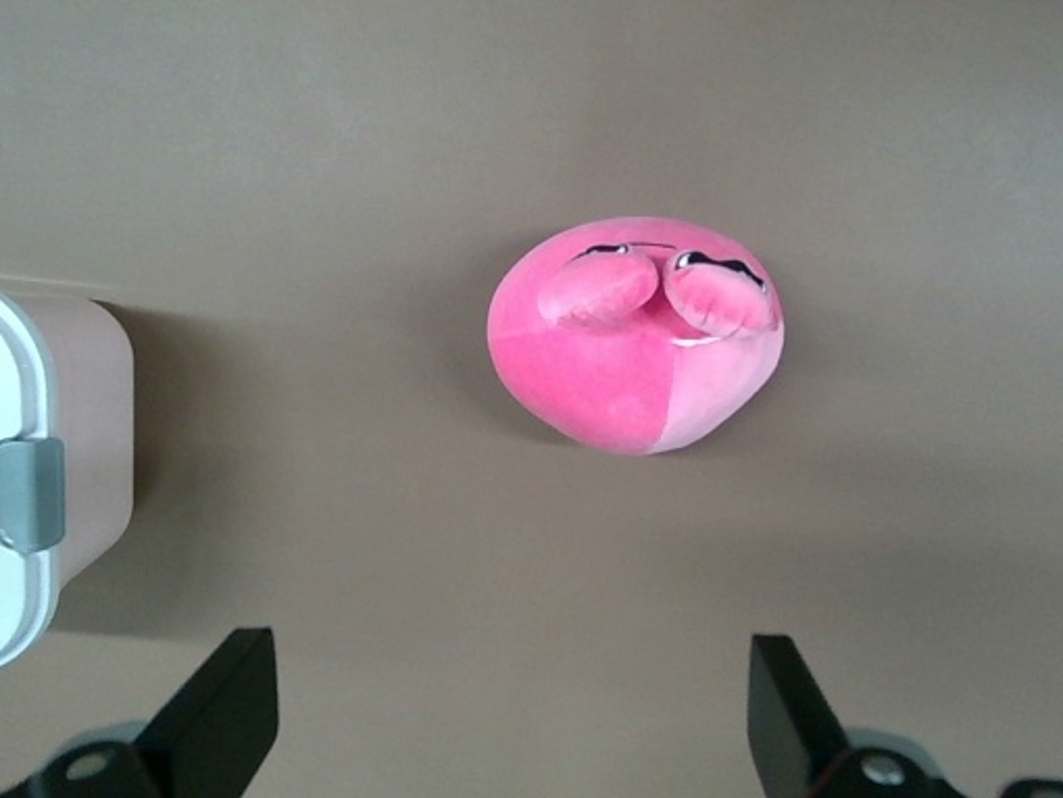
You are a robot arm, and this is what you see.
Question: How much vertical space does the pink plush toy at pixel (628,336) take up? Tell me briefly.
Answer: As it sits, the pink plush toy at pixel (628,336) is 19.6 cm tall.

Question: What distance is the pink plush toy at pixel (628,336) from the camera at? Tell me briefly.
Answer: The range from the camera to the pink plush toy at pixel (628,336) is 42.7 cm.

